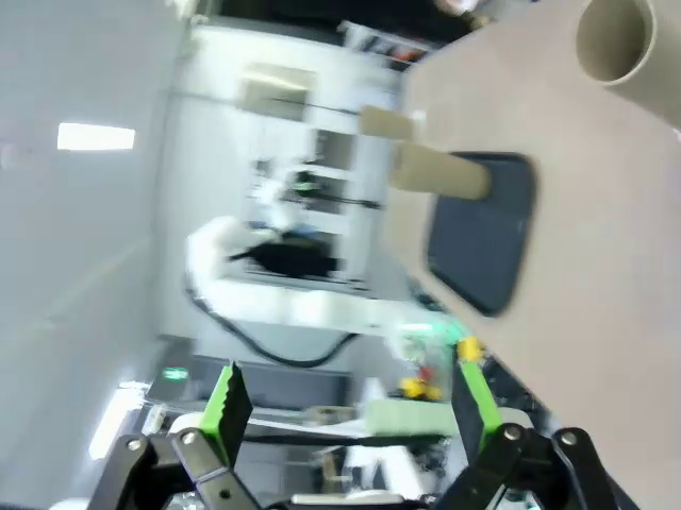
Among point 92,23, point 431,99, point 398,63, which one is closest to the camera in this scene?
point 431,99

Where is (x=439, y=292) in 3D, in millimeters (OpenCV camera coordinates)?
(191, 58, 775)

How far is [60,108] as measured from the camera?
1.745 metres

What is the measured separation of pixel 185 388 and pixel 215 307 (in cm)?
404.5

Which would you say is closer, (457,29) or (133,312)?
(457,29)

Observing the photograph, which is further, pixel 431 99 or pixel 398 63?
pixel 398 63

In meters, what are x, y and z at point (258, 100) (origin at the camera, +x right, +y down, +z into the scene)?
(-0.987, -1.833, 3.966)

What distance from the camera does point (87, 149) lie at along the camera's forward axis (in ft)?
7.341

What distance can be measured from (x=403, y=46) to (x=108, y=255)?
10.303 feet

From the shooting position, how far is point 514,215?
21.48 inches

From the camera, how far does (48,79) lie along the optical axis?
4.975ft

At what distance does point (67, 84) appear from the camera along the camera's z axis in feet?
5.699

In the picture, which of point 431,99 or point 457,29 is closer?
point 431,99

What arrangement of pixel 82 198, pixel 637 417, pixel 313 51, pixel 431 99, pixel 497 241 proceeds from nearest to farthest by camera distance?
pixel 637 417 < pixel 497 241 < pixel 431 99 < pixel 82 198 < pixel 313 51

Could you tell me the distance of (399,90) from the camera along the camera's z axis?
417.6 centimetres

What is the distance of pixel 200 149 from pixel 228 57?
111.3 cm

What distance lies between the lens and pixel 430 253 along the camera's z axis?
0.836 m

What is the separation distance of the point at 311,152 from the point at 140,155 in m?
1.839

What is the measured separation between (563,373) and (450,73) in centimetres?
70.4

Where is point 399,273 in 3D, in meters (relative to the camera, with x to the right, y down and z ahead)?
(0.467, 0.079, 3.388)

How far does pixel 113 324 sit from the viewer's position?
3.094 metres

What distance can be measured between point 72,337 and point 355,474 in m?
2.266

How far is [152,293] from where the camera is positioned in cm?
423.8
